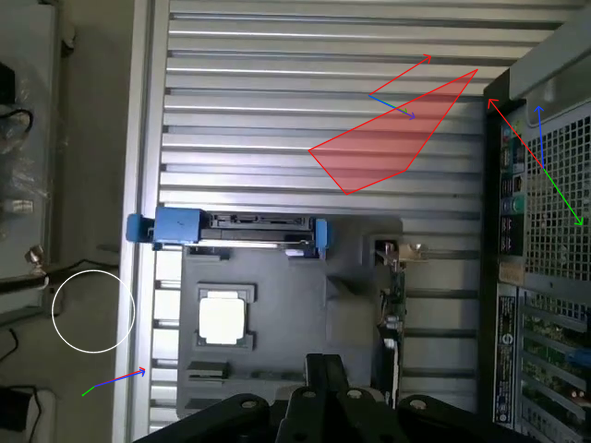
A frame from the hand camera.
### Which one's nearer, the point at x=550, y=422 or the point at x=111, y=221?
the point at x=550, y=422

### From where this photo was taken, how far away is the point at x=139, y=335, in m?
~0.369 m

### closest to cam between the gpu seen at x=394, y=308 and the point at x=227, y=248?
the gpu seen at x=394, y=308

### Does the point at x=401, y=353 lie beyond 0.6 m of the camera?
no

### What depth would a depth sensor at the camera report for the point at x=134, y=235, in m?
~0.202 m

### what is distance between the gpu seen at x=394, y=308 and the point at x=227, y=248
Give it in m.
~0.165 m

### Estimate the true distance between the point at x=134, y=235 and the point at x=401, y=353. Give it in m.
~0.212 m

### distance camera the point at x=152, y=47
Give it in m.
~0.383 m

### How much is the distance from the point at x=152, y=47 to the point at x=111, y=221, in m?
~0.965 m

